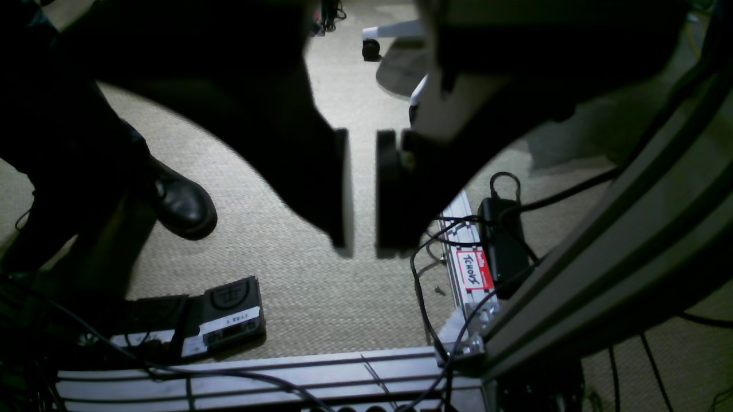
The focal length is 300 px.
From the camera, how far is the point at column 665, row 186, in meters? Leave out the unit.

0.146

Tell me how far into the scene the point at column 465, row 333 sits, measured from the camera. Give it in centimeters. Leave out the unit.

43.6

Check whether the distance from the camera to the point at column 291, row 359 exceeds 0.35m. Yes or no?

yes

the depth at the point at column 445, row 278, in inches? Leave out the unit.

22.2

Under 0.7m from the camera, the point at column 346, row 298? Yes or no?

yes

